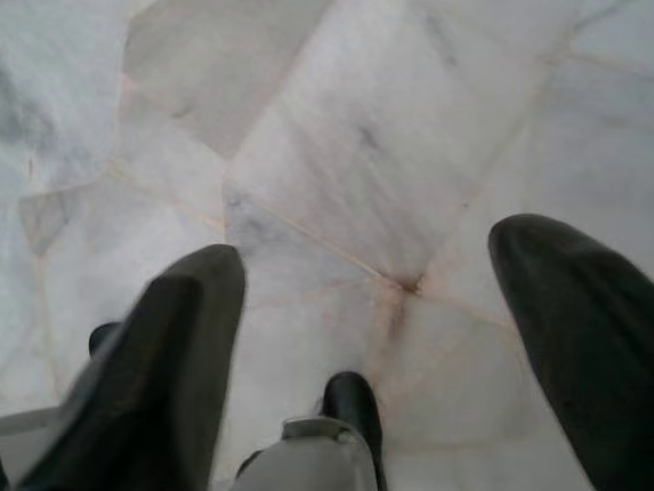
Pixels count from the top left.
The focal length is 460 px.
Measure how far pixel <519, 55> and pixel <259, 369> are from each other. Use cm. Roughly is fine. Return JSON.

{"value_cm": 56}

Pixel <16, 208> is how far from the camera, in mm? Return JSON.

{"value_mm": 695}

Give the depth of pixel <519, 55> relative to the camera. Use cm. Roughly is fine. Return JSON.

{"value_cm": 63}

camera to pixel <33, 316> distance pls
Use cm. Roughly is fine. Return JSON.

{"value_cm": 69}

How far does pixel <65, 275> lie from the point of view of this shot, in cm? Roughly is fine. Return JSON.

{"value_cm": 68}

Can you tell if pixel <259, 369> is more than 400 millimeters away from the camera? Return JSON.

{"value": true}

